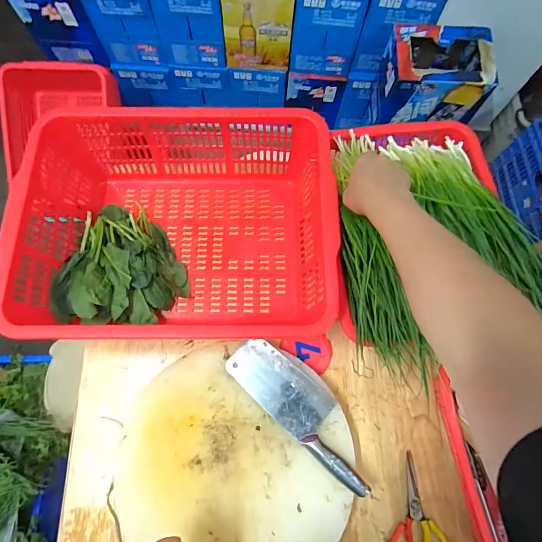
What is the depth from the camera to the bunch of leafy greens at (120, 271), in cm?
64.1
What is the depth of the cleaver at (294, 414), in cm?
56.9
